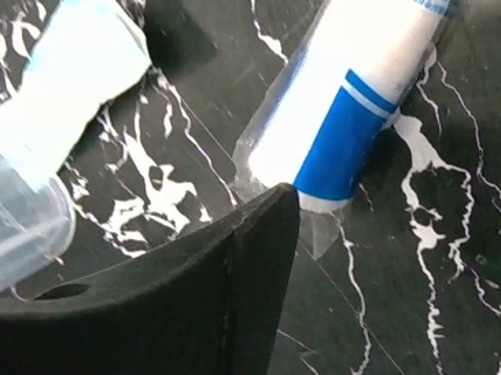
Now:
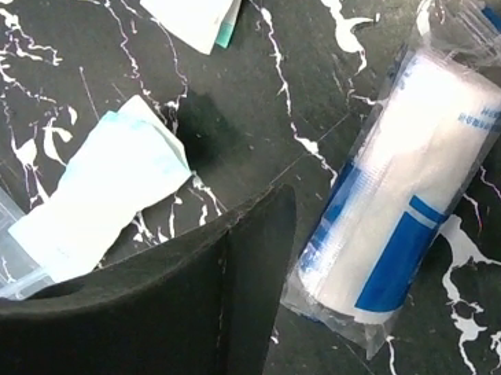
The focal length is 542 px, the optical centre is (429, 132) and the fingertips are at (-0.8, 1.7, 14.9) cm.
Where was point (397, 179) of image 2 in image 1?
[338, 59]
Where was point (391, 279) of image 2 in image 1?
[336, 166]
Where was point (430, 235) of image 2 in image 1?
[376, 123]
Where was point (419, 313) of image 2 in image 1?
[377, 219]
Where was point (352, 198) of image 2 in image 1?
[294, 74]
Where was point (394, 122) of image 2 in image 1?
[340, 2]
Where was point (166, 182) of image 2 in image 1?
[128, 73]
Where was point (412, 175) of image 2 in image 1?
[354, 55]
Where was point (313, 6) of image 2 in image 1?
out of view
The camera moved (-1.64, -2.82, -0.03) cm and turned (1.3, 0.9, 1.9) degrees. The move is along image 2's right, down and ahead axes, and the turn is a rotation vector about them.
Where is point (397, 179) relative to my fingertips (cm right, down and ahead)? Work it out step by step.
Match in image 1: (338, 59)
Lens distortion: small
Corrected for the turn = (338, 59) rotated by (-1.3, -0.9, -1.9) degrees = (327, 74)
Shift in y = 74 − 179 = -105 px
Pixels from centre = 74 − 132 = -58 px
Depth = (focal length × move down − pixels from centre × move ahead) / shift = (542 × (-2.82) − (-58) × (-0.03)) / (-105) = (-1528.44 − 1.74) / (-105) = -1530.18 / (-105) = 14.6 cm
Right of the camera = (x − centre x) × depth / focal length = (397 − 429) × 14.6 / 542 = -0.9 cm
Down from the camera = (y − centre y) × depth / focal length = (179 − 132) × 14.6 / 542 = 1.3 cm
Offset = (right, down, depth) − fingertips = (-0.9, 1.3, 14.6) − (-0.8, 1.7, 14.9) = (-0.1, -0.4, -0.3) cm
Between the fingers? yes
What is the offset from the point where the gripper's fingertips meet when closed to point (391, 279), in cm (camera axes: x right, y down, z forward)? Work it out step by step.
Match in image 1: (336, 166)
Lens distortion: small
Corrected for the turn = (336, 166) rotated by (-1.3, -0.9, -1.9) degrees = (328, 182)
Shift in y = 182 − 279 = -97 px
Pixels from centre = 182 − 132 = 50 px
Depth = (focal length × move down − pixels from centre × move ahead) / shift = (542 × (-2.82) − 50 × (-0.03)) / (-97) = (-1528.44 − (-1.5)) / (-97) = -1526.94 / (-97) = 15.7 cm
Right of the camera = (x − centre x) × depth / focal length = (391 − 429) × 15.7 / 542 = -1.1 cm
Down from the camera = (y − centre y) × depth / focal length = (279 − 132) × 15.7 / 542 = 4.3 cm
Offset = (right, down, depth) − fingertips = (-1.1, 4.3, 15.7) − (-0.8, 1.7, 14.9) = (-0.3, 2.6, 0.8) cm
Between the fingers? no
